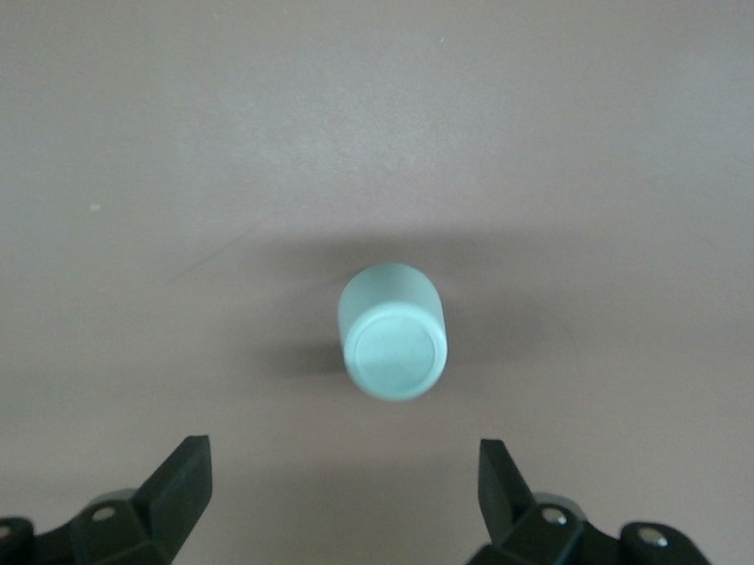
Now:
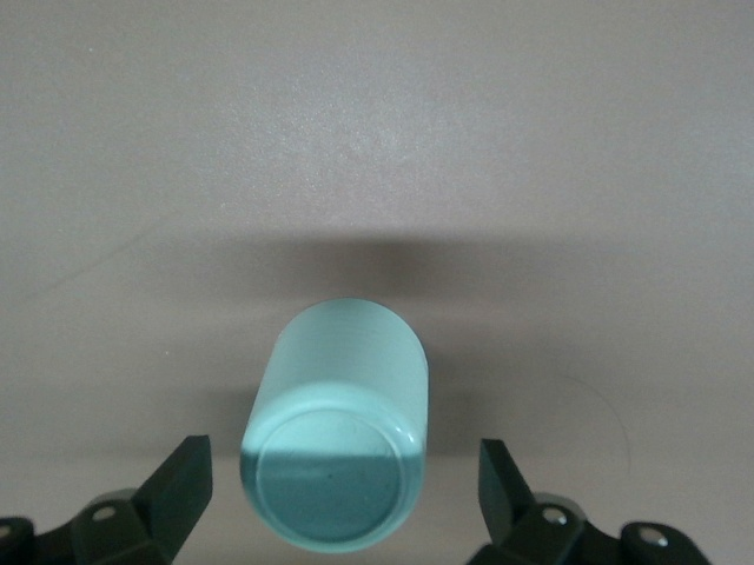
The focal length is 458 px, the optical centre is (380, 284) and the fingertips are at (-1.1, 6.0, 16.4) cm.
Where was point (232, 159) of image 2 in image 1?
[308, 177]
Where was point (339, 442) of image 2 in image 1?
[400, 334]
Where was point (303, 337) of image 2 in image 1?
[365, 285]
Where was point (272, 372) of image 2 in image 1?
[346, 308]
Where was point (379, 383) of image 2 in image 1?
[419, 302]
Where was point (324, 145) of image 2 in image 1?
[367, 165]
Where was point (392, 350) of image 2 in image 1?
[424, 287]
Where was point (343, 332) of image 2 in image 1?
[390, 278]
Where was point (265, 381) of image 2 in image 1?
[342, 314]
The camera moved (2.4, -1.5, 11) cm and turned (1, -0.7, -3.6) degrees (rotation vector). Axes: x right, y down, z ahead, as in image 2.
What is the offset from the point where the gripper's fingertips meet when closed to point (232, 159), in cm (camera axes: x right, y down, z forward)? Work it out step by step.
Same point in image 1: (308, 177)
Lens distortion: small
With the camera's turn undone = (308, 177) rotated by (-1, 0.7, 3.6) degrees = (321, 181)
Parallax in x = 321 − 232 = 89 px
Pixels from centre = 321 − 380 = -59 px
Depth = (focal length × move right − pixels from centre × move ahead) / parallax = (458 × 2.4 − (-59) × 11) / 89 = (1099.2 − (-649)) / 89 = 1748.2 / 89 = 19.6 cm
Right of the camera = (x − centre x) × depth / focal length = (232 − 380) × 19.6 / 458 = -6.3 cm
Down from the camera = (y − centre y) × depth / focal length = (159 − 284) × 19.6 / 458 = -5.3 cm
Offset = (right, down, depth) − fingertips = (-6.3, -5.3, 19.6) − (-1.1, 6.0, 16.4) = (-5.2, -11.3, 3.2) cm
Is that point where the fingertips would close? no
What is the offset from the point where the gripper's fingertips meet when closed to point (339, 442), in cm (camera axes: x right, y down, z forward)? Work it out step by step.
Same point in image 1: (400, 334)
Lens distortion: small
With the camera's turn undone = (400, 334) rotated by (-1, 0.7, 3.6) degrees = (402, 343)
Parallax in y = 343 − 442 = -99 px
Pixels from centre = 343 − 284 = 59 px
Depth = (focal length × move down − pixels from centre × move ahead) / parallax = (458 × (-1.5) − 59 × 11) / (-99) = (-687 − 649) / (-99) = -1336 / (-99) = 13.5 cm
Right of the camera = (x − centre x) × depth / focal length = (339 − 380) × 13.5 / 458 = -1.2 cm
Down from the camera = (y − centre y) × depth / focal length = (442 − 284) × 13.5 / 458 = 4.7 cm
Offset = (right, down, depth) − fingertips = (-1.2, 4.7, 13.5) − (-1.1, 6.0, 16.4) = (-0.1, -1.3, -2.9) cm
Is that point where the fingertips would close? maybe
